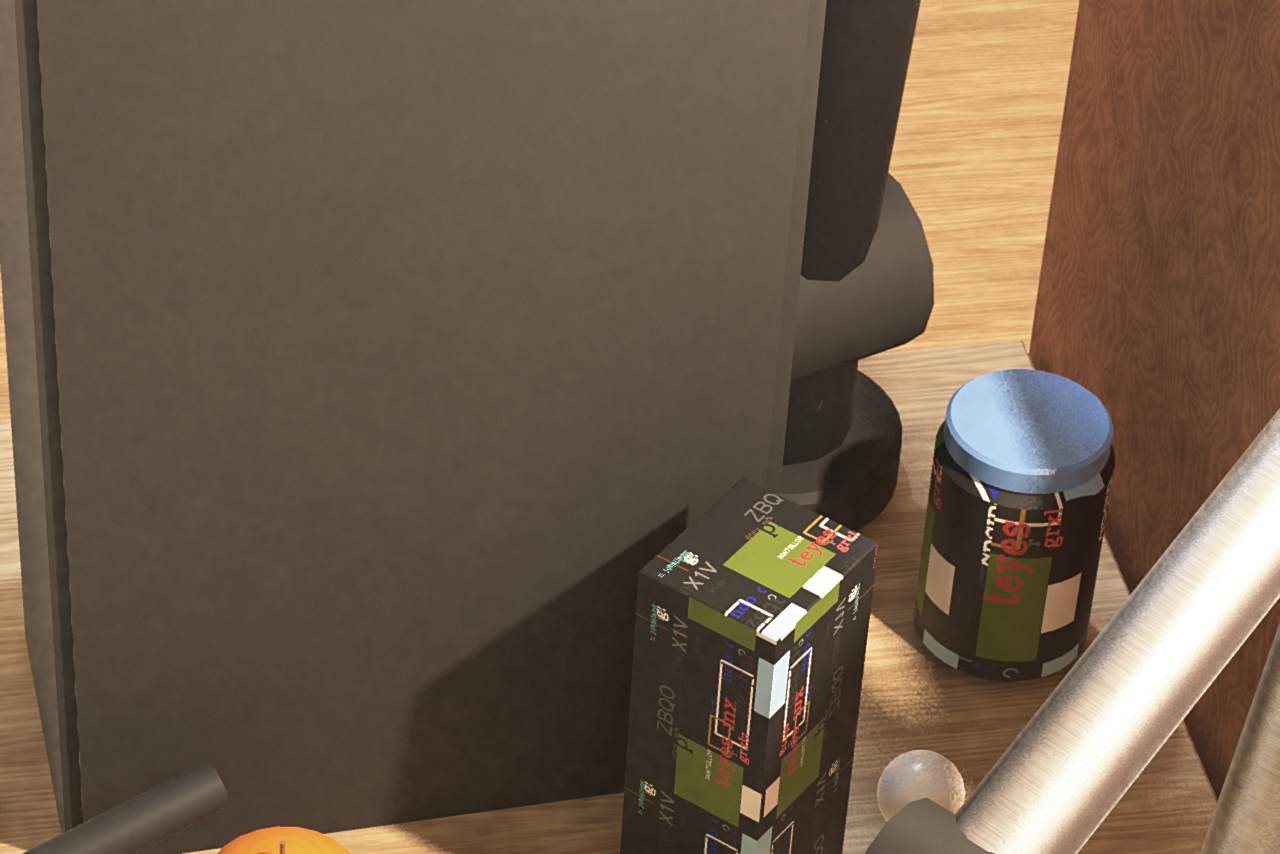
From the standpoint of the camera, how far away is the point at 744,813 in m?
1.64

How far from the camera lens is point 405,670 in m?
1.71

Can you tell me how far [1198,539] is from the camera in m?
1.38

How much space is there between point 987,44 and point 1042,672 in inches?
74.67

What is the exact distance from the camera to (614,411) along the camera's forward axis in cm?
164.1

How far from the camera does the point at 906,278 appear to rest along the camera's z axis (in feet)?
6.13

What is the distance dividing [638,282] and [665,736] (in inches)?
7.74

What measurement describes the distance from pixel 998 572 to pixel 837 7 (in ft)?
0.91

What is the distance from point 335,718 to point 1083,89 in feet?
1.71

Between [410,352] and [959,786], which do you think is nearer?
[410,352]

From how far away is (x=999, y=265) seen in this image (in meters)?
3.41

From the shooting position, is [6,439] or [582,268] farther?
[6,439]

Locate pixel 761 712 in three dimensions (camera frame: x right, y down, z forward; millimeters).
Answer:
(50, 117, 1605)

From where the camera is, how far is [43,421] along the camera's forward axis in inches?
62.03

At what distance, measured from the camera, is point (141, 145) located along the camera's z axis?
149.8cm

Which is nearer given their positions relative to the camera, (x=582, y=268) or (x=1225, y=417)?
(x=582, y=268)

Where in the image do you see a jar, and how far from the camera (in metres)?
(1014, 525), 1.790 metres

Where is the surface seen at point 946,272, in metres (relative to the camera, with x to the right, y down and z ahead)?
(0.267, -0.135, 3.400)
